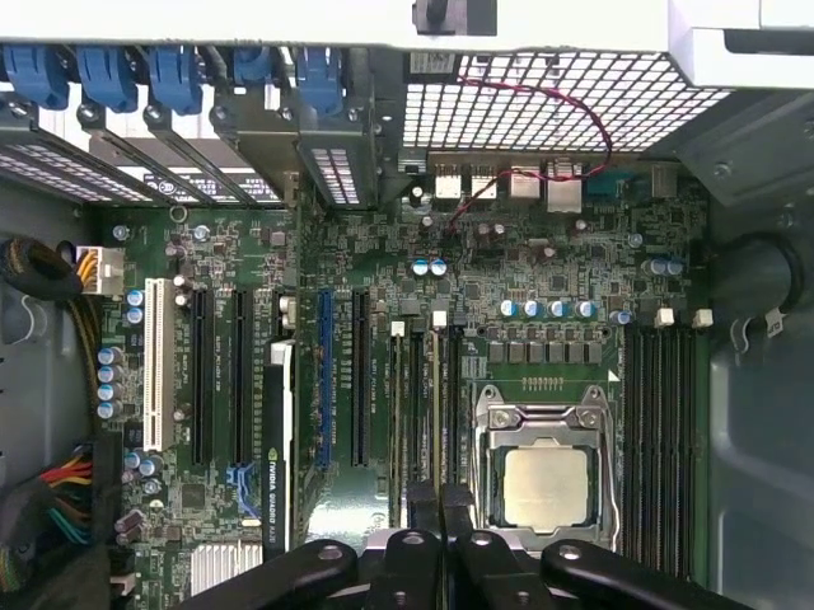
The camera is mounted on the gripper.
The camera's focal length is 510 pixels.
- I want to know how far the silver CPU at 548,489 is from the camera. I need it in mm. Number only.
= 258
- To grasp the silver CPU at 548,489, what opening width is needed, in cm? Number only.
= 4.4
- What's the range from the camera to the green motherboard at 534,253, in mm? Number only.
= 267
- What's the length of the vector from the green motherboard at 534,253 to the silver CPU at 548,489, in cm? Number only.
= 12.3
